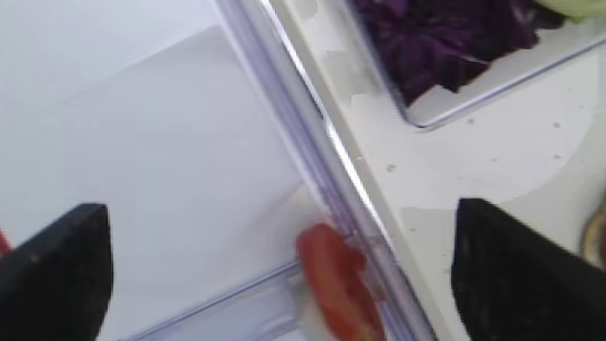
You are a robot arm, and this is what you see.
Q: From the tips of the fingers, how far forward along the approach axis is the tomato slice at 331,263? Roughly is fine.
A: 0.10 m
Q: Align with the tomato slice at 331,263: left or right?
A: Right
